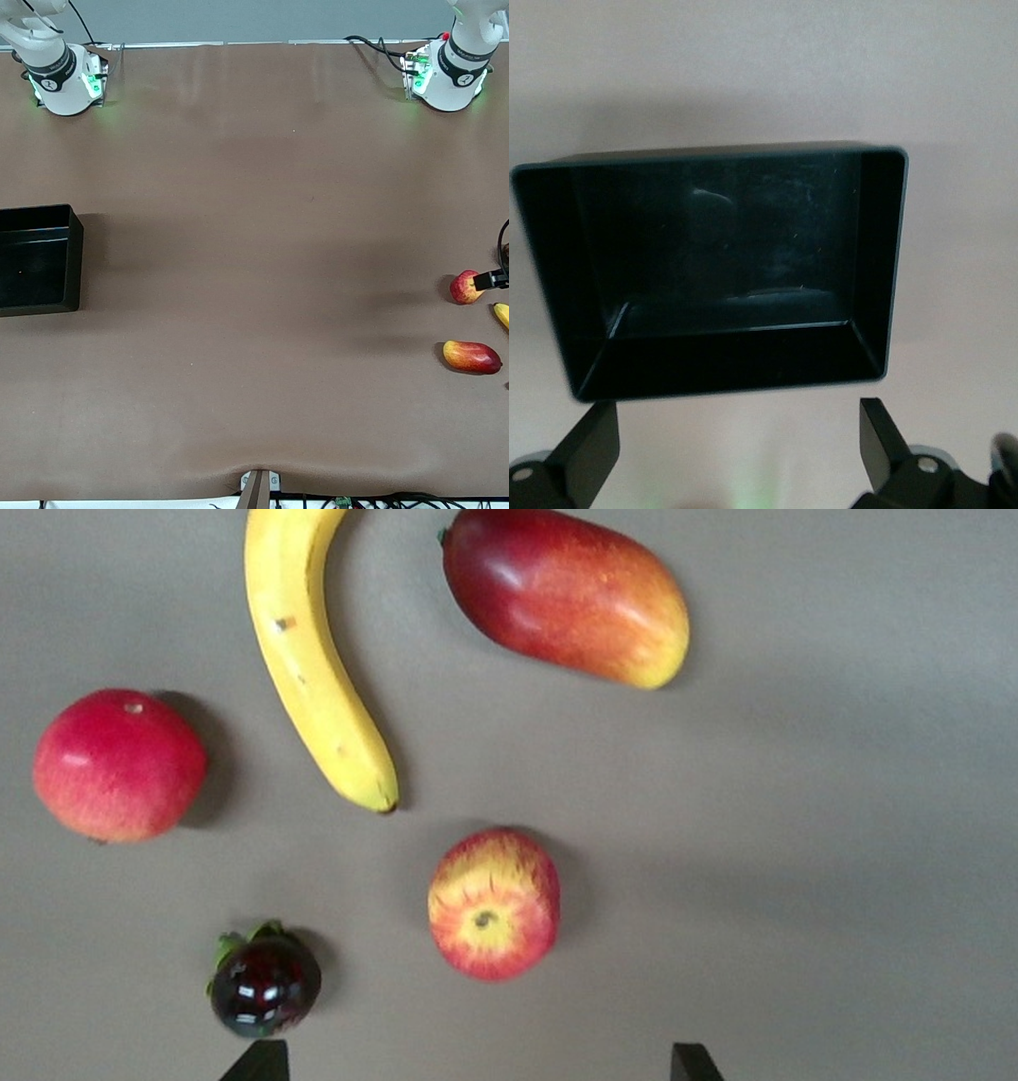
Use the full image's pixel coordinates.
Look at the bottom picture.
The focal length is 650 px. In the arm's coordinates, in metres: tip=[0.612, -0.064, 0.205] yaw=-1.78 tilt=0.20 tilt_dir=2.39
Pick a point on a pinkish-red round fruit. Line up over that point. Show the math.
Pinkish-red round fruit: pixel (121, 763)
Going straight down, the gripper lands at: (532, 877)
Error right in the image ~ -0.197 m
Error up in the image ~ 0.057 m
Image right, in the arm's axes = (cos(yaw), sin(yaw)) = (cos(-1.78), sin(-1.78)) = (-0.208, -0.978)
Image up, in the arm's axes = (-sin(yaw), cos(yaw)) = (0.978, -0.208)
Move = error right * image right + error up * image up = -0.197 * (-0.208, -0.978) + 0.057 * (0.978, -0.208) = (0.097, 0.181) m
Goal = tip + move = (0.612, -0.064) + (0.097, 0.181) = (0.709, 0.117) m
Distance to move = sqrt(0.097**2 + 0.181**2) = 0.205 m
Lined up to begin with (within 0.02 m)? 0.205 >= 0.02, so no
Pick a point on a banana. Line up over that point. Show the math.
Banana: pixel (298, 583)
Going straight down, the gripper lands at: (532, 877)
Error right in the image ~ -0.111 m
Error up in the image ~ 0.140 m
Image right, in the arm's axes = (cos(yaw), sin(yaw)) = (cos(-1.78), sin(-1.78)) = (-0.208, -0.978)
Image up, in the arm's axes = (-sin(yaw), cos(yaw)) = (0.978, -0.208)
Move = error right * image right + error up * image up = -0.111 * (-0.208, -0.978) + 0.140 * (0.978, -0.208) = (0.160, 0.079) m
Goal = tip + move = (0.612, -0.064) + (0.160, 0.079) = (0.772, 0.015) m
Distance to move = sqrt(0.160**2 + 0.079**2) = 0.178 m
Lined up to begin with (within 0.02 m)? 0.178 >= 0.02, so no
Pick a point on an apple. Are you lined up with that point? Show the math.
Apple: pixel (494, 906)
Going straight down, the gripper lands at: (532, 877)
Error right in the image ~ -0.018 m
Error up in the image ~ -0.012 m
Image right, in the arm's axes = (cos(yaw), sin(yaw)) = (cos(-1.78), sin(-1.78)) = (-0.208, -0.978)
Image up, in the arm's axes = (-sin(yaw), cos(yaw)) = (0.978, -0.208)
Move = error right * image right + error up * image up = -0.018 * (-0.208, -0.978) + (-0.012) * (0.978, -0.208) = (-0.008, 0.020) m
Goal = tip + move = (0.612, -0.064) + (-0.008, 0.020) = (0.604, -0.044) m
Distance to move = sqrt((-0.008)**2 + 0.020**2) = 0.022 m
Lined up (within 0.02 m)? 0.022 >= 0.02, so no
